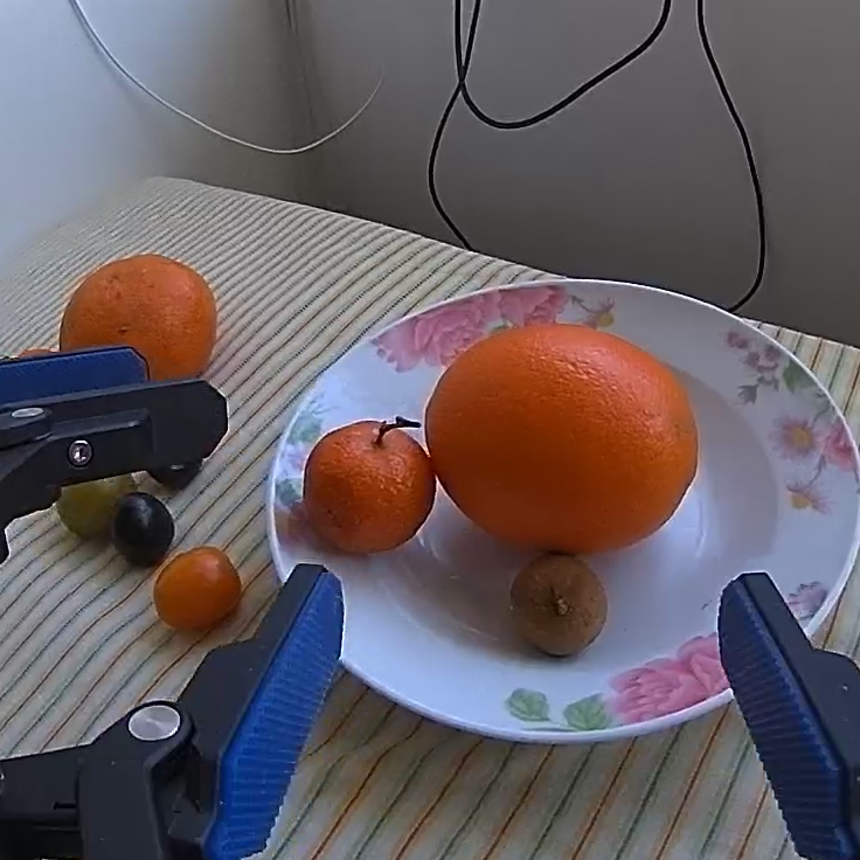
Between the small brown fruit located at <562, 607> and the floral white plate, the lens is nearest to the small brown fruit.
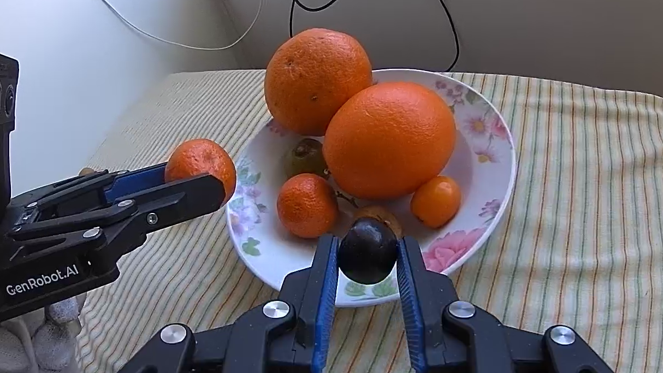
Between the small dark fruit located at <368, 248> and the flowered white plate, the lens is nearest to the small dark fruit.
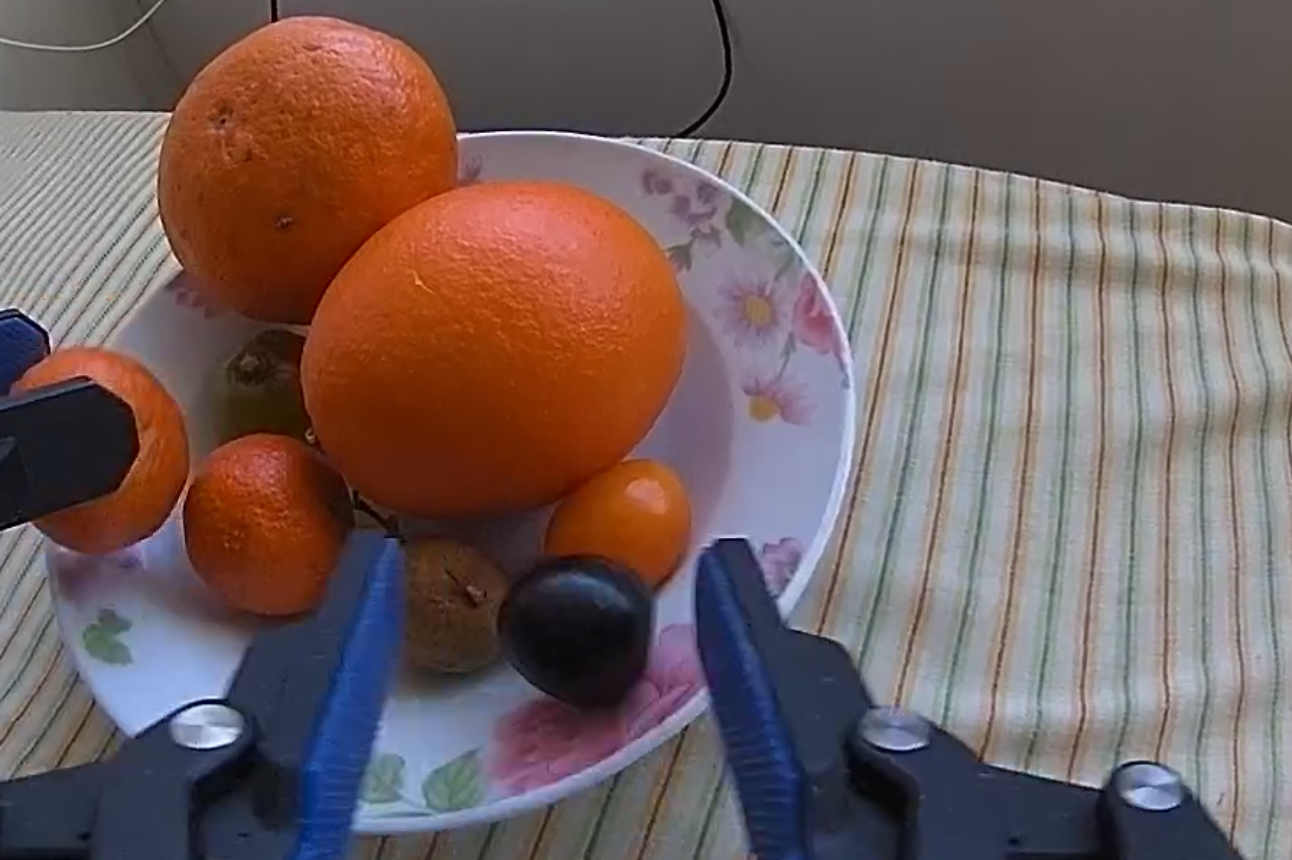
Between the flowered white plate and the small dark fruit located at <578, 618>, the lens is nearest to the small dark fruit.
